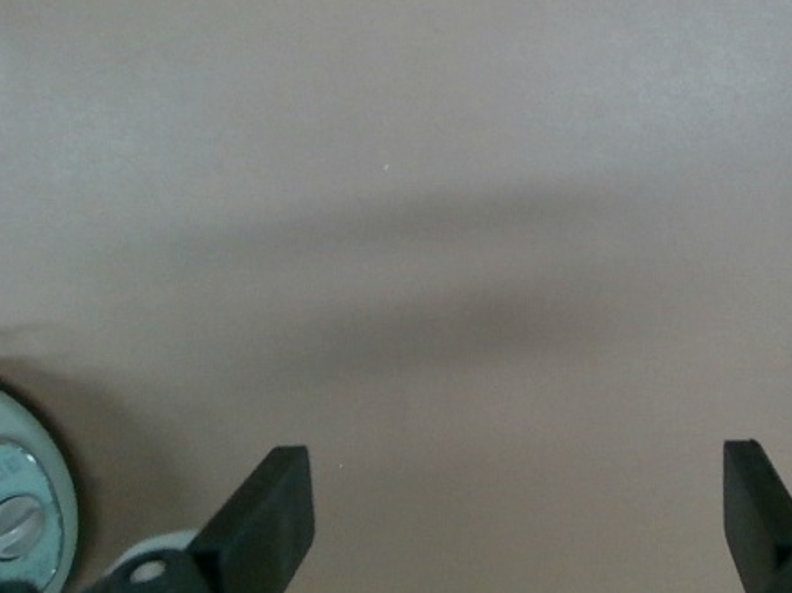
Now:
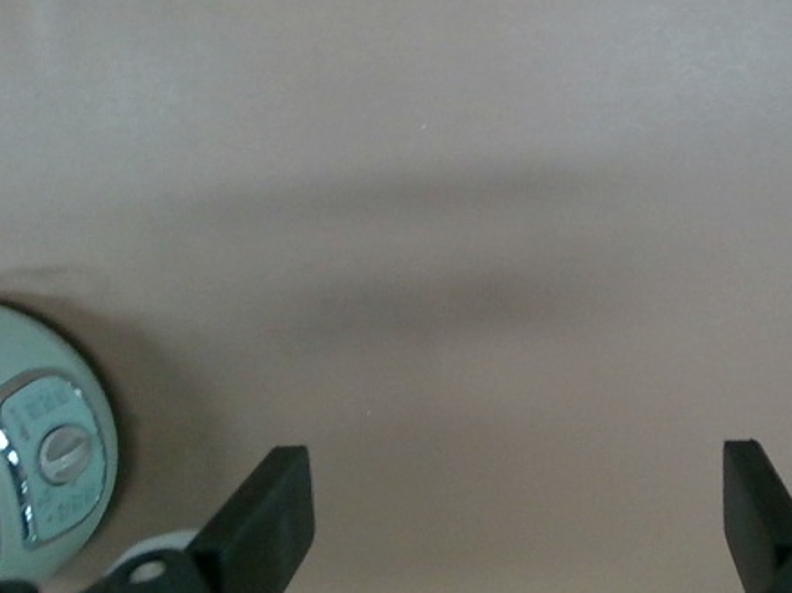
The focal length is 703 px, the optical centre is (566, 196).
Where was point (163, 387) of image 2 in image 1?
[126, 447]
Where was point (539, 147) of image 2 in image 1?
[506, 183]
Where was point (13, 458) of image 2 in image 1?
out of view
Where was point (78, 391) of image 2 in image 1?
[31, 457]
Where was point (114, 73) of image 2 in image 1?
[68, 124]
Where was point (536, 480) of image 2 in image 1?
[517, 529]
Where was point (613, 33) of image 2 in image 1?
[577, 64]
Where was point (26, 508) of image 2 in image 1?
out of view
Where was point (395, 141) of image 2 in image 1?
[357, 183]
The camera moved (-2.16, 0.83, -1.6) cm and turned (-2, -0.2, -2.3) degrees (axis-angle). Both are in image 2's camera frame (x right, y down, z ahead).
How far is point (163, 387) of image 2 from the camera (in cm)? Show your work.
Match in image 1: (126, 447)
Lens distortion: small
Without the rotation = (126, 447) rotated by (2, 0.2, 2.3) degrees = (125, 402)
Parallax in x = 125 - 163 = -38 px
Pixels from centre = 125 - 566 = -441 px
Depth = (focal length * move right - pixels from centre * move ahead) / parallax = (703 * (-2.16) - (-441) * (-1.6)) / (-38) = (-1518.48 - 705.6) / (-38) = -2224.08 / (-38) = 58.5 cm
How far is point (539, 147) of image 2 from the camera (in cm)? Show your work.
Match in image 1: (506, 183)
Lens distortion: small
Without the rotation = (506, 183) rotated by (2, 0.2, 2.3) degrees = (509, 156)
Parallax in x = 509 - 539 = -30 px
Pixels from centre = 509 - 566 = -57 px
Depth = (focal length * move right - pixels from centre * move ahead) / parallax = (703 * (-2.16) - (-57) * (-1.6)) / (-30) = (-1518.48 - 91.2) / (-30) = -1609.68 / (-30) = 53.7 cm
